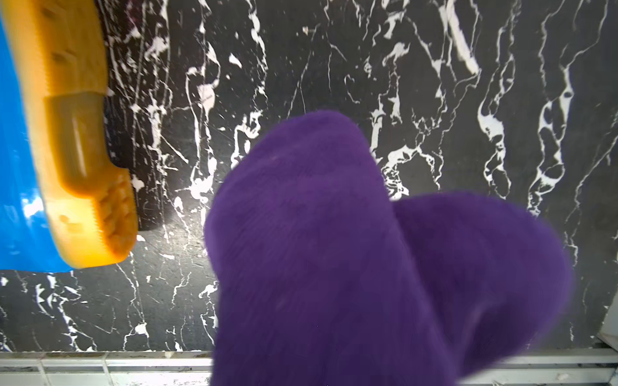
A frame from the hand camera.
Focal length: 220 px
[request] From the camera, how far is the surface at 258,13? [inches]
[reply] 6.8 in.
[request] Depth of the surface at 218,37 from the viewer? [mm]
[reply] 175 mm.
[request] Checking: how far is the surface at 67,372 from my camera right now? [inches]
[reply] 9.6 in.
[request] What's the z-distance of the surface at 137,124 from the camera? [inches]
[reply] 7.3 in.
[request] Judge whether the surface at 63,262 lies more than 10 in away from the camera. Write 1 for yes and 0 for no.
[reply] 0
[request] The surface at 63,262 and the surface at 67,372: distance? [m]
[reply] 0.208 m.
